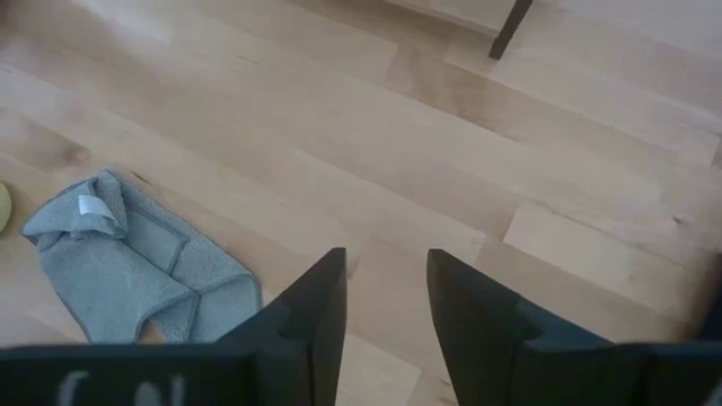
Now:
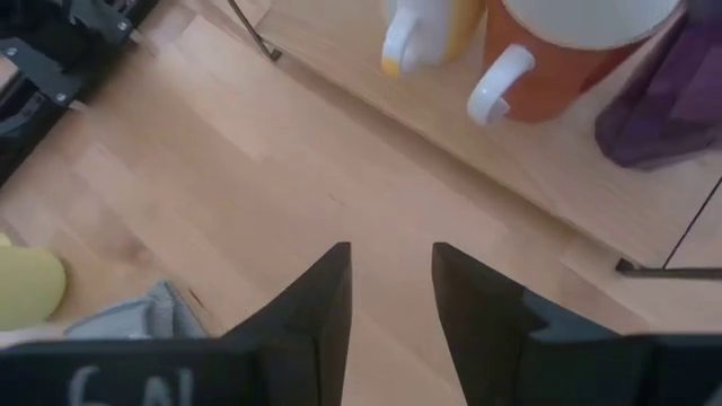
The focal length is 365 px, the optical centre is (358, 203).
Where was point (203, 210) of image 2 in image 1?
[128, 100]
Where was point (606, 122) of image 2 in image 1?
out of view
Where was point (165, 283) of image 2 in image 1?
[107, 170]
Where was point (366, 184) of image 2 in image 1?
[271, 39]
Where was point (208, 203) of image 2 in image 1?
[131, 93]
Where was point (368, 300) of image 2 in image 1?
[293, 136]
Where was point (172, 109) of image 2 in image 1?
[73, 17]
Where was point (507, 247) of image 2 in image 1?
[401, 61]
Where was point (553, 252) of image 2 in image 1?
[439, 55]
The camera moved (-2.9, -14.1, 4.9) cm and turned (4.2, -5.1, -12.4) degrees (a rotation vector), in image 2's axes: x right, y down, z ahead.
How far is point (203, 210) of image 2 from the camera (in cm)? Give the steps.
Same point in image 1: (128, 100)
Lens distortion: small
With the camera's turn undone = (128, 100) rotated by (-4.2, 5.1, 12.4) degrees = (197, 92)
Disparity in y = 92 - 210 = -118 px
Pixels from centre = 92 - 203 = -111 px
Depth = (focal length · move down - pixels from centre · move ahead) / disparity = (365 · (-14.1) - (-111) · 4.9) / (-118) = (-5146.5 - (-543.9)) / (-118) = -4602.6 / (-118) = 39.0 cm
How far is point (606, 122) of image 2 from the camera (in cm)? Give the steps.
Same point in image 1: out of view, so can't triangulate
Depth by eye ≈ 27.2 cm
